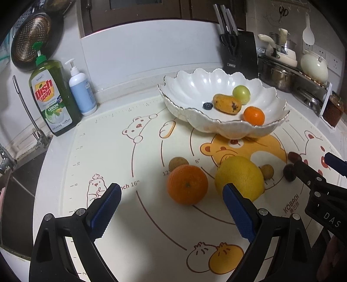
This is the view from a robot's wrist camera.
Please compute the straight-line distance between the surface at (230,169) and the bear mat at (130,227).
5.4 inches.
What depth does the camera see the lemon at (239,177) at?
4.7 inches.
What depth would a depth sensor at the camera report for the orange at (187,184)?
5.2 inches.
how far past the surface at (136,251) is the surface at (208,130), depth-wise
3.2 inches.
What distance separates the bear mat at (130,227) from the camera?
5.4 inches.
